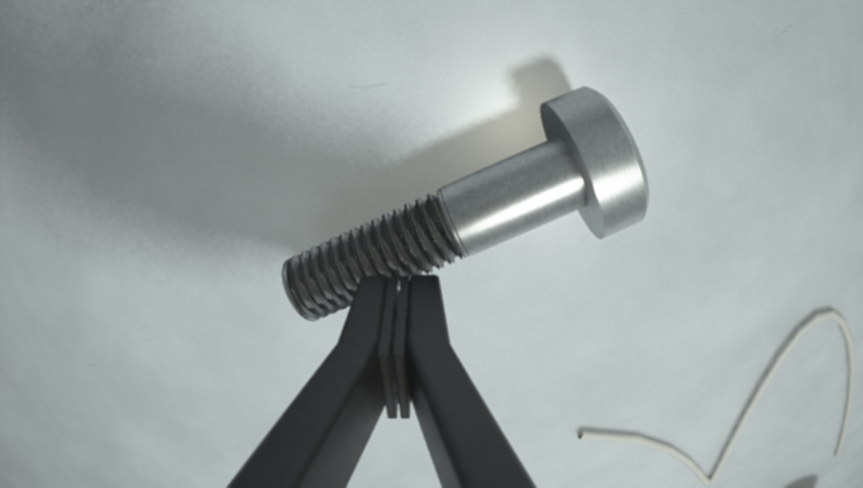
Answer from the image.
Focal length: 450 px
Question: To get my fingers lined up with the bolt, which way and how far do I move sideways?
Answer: Just about 2.1 cm right.

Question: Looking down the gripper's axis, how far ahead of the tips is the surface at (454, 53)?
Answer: Roughly 3.3 cm ahead of the tips.

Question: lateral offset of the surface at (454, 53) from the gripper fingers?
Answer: About 1.4 cm right.

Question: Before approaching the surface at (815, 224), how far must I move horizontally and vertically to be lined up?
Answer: Shift it 17.0 cm right and 0.8 cm up.

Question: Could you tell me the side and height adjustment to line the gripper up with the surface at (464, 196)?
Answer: 1.5 cm right and 2.8 cm up, roughly.

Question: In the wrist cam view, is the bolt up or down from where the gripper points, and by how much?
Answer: Go 2.7 cm up.

